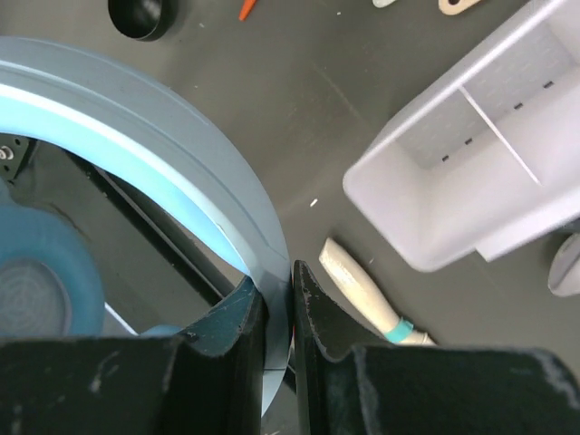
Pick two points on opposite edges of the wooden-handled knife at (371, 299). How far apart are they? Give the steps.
Actual span ~ 2.4 cm
Opposite edges: (359, 312), (381, 290)
Apparent span = sqrt((381 - 359)**2 + (312 - 290)**2) = 31 px
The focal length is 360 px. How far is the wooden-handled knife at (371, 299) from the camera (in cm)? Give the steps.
Distance from the camera = focal length * actual span / apparent span = 360 * 2.4 / 31 = 27.9 cm
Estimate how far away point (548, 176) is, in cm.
12.1
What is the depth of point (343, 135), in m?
0.233
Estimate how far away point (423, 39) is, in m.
0.195
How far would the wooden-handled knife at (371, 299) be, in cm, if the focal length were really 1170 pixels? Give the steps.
Distance from the camera = focal length * actual span / apparent span = 1170 * 2.4 / 31 = 90.6 cm
